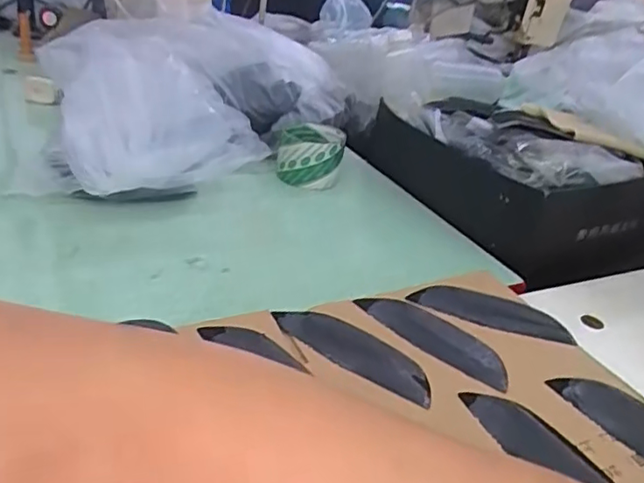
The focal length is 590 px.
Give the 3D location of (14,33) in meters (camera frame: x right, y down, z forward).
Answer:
(-0.651, -0.440, 1.234)

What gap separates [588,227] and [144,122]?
20.81 inches

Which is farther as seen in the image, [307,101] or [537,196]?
[307,101]

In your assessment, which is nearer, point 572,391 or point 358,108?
point 572,391

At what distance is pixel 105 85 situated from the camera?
25.79 inches

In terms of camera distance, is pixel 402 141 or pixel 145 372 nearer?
pixel 145 372

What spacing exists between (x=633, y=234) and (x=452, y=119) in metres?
0.24

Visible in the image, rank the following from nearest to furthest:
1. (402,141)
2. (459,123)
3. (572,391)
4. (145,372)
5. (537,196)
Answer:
(145,372) → (572,391) → (537,196) → (459,123) → (402,141)

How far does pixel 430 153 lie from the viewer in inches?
28.76

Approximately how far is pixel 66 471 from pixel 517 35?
1108 millimetres

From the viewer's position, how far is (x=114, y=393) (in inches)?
8.21

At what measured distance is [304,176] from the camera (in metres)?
0.74

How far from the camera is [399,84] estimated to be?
975mm

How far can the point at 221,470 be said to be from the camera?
21.9cm

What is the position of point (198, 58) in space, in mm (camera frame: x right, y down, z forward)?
(-175, -259, 832)

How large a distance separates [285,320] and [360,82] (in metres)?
0.61

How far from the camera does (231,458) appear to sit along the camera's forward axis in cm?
22.0

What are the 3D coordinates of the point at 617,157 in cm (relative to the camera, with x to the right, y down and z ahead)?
(31.8, -9.1, 64.5)

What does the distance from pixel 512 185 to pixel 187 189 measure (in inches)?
13.80

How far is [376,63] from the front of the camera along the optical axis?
0.95 m

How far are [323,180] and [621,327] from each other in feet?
1.24

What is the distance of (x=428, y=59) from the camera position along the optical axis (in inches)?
36.24

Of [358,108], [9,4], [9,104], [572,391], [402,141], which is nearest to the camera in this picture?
[572,391]
